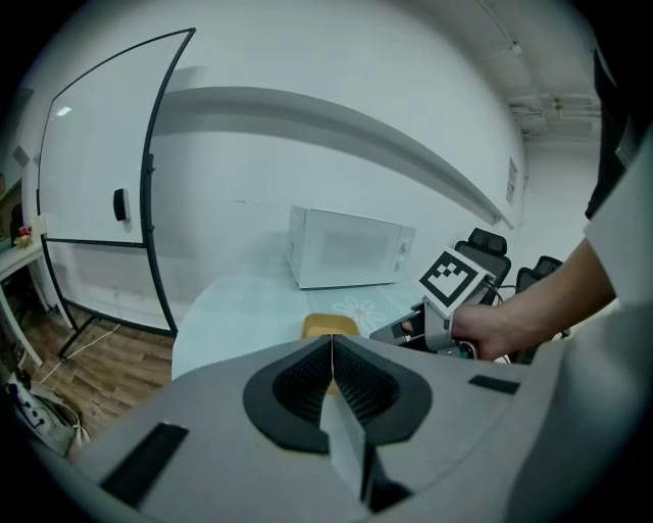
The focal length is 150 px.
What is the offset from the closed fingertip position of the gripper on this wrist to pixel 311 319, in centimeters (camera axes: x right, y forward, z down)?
(-4.3, 21.5, 7.7)

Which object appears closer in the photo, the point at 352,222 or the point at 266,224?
the point at 352,222

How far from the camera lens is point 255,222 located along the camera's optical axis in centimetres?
73.4

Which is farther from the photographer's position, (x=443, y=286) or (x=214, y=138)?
(x=214, y=138)

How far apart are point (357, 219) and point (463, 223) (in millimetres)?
1417

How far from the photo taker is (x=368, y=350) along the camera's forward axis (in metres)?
0.077

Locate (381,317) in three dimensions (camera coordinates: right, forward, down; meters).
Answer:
(0.155, 0.418, 0.166)

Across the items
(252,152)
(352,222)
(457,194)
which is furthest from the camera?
(457,194)

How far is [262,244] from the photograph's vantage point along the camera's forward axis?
2.561 feet

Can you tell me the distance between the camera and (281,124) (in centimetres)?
59.5

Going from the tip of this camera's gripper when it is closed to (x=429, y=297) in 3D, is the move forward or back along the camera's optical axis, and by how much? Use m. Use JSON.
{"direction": "forward", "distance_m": 0.043}

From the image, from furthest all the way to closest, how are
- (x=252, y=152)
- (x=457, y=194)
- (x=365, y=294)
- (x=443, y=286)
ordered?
(x=457, y=194) > (x=252, y=152) > (x=365, y=294) > (x=443, y=286)

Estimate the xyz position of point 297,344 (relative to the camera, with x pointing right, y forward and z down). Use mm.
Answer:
(-19, 87, 52)

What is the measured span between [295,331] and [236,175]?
2.460 ft

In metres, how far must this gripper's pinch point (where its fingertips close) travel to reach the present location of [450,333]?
0.120

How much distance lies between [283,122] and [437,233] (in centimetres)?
130.7

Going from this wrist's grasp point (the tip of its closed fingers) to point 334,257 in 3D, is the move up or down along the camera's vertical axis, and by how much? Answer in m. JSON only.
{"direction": "up", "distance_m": 0.060}

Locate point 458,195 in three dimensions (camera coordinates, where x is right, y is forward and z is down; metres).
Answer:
(1.130, 1.037, -0.557)

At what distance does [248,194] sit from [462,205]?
5.491 ft

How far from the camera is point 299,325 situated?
1.120ft

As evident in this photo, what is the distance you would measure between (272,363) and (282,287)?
434mm

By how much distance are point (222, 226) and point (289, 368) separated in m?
0.850

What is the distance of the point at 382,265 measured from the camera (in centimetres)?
56.1

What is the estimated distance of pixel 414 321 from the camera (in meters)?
0.176

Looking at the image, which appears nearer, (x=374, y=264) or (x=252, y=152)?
(x=374, y=264)

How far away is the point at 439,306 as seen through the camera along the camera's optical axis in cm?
14.0

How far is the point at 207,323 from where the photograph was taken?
0.274 meters
